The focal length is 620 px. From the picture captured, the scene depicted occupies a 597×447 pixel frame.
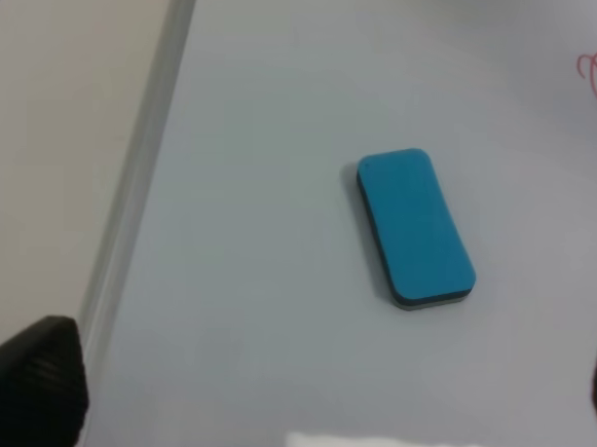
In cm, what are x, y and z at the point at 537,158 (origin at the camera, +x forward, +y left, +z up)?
(44.0, -16.7, 4.5)

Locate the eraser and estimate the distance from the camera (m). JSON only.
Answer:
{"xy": [415, 225], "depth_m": 0.398}

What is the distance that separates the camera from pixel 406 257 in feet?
1.27

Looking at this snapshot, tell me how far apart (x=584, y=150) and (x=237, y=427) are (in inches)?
11.81

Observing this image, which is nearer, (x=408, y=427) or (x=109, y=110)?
(x=408, y=427)

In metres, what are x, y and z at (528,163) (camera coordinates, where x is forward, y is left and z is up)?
(0.439, -0.160, 0.041)

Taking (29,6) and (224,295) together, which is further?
(29,6)

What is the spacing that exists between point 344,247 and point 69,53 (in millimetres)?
279

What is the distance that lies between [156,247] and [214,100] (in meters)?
0.13

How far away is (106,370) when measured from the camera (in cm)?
37.5

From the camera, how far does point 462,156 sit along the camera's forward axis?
0.44m

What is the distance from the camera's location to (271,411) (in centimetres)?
35.9

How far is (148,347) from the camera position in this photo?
38.1 cm

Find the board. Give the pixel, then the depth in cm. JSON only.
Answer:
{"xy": [268, 121], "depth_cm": 45.9}

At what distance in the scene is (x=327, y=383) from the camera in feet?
1.20

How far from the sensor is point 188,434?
1.162 feet

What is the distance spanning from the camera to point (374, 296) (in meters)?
0.39

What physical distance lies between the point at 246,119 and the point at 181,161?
0.189ft
